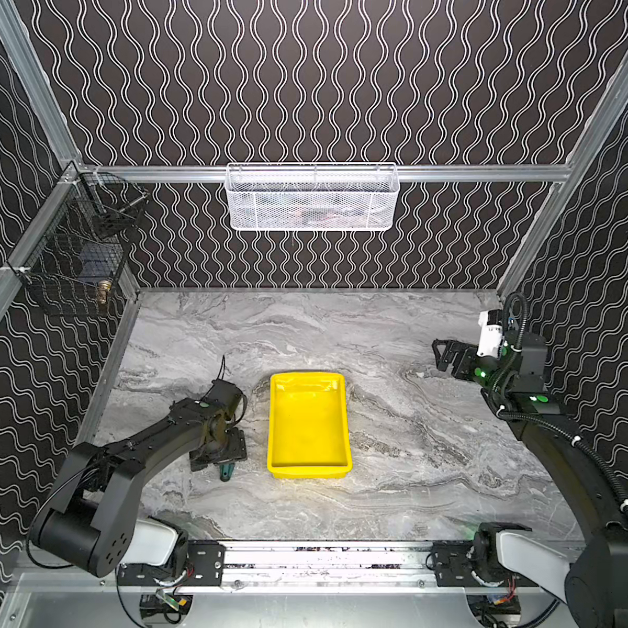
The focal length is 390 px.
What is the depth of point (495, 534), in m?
0.659
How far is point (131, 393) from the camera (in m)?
1.004
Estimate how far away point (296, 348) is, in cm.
109.0
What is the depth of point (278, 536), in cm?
79.8
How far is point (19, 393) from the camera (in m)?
0.766
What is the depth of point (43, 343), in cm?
85.0
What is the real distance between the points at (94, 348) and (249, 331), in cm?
41.9
